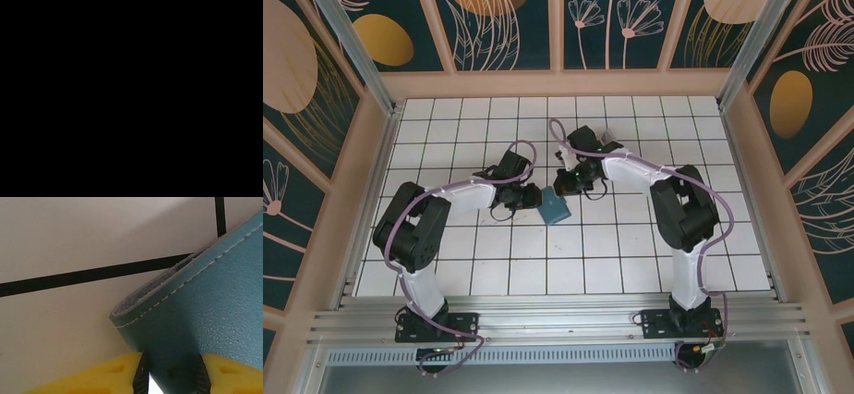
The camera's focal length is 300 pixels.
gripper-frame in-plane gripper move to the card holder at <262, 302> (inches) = right 1.1 / up 0.7
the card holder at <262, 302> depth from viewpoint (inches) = 3.8
